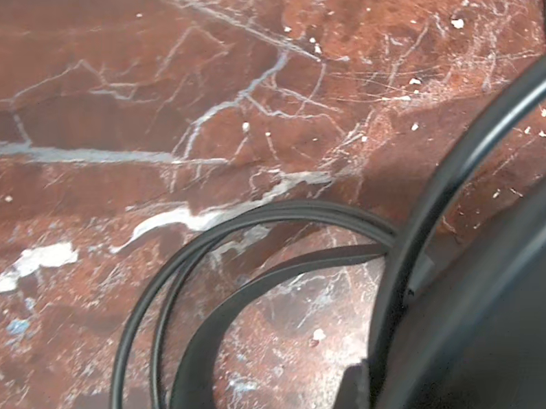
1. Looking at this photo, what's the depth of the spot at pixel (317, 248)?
about 277 millimetres
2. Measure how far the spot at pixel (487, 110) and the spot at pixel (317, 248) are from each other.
about 205 millimetres
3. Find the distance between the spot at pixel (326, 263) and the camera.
about 255 millimetres
